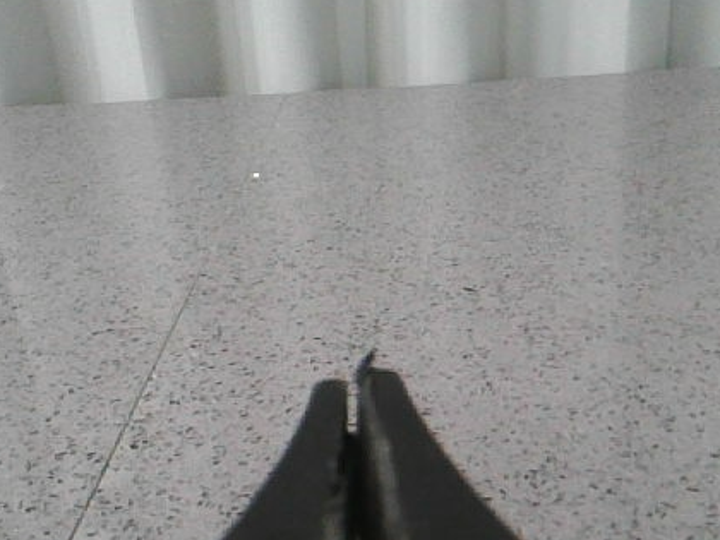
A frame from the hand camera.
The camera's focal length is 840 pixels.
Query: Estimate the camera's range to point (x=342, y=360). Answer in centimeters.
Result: 31.9 cm, roughly.
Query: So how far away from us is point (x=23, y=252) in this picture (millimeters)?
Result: About 427 mm from the camera.
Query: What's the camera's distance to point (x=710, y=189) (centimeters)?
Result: 44.5 cm or so.
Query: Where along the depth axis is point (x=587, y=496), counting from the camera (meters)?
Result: Point (x=587, y=496) sits about 0.248 m away.
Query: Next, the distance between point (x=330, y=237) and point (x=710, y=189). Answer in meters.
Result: Close to 0.201 m.
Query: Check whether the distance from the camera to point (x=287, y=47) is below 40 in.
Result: yep
